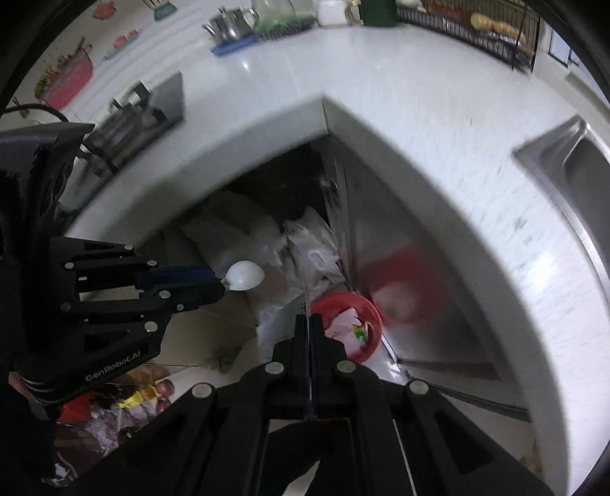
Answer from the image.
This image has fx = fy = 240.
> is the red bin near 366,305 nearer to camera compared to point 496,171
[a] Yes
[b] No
b
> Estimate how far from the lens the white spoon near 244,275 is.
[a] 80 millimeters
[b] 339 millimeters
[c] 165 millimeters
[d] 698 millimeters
c
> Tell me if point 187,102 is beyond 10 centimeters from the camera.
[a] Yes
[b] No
a
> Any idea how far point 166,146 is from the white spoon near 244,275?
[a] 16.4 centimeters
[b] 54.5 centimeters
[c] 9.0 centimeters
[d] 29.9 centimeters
a
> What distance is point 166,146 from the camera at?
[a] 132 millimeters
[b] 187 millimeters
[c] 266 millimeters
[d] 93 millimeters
b
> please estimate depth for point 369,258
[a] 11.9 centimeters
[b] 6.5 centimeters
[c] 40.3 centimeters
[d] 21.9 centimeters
c
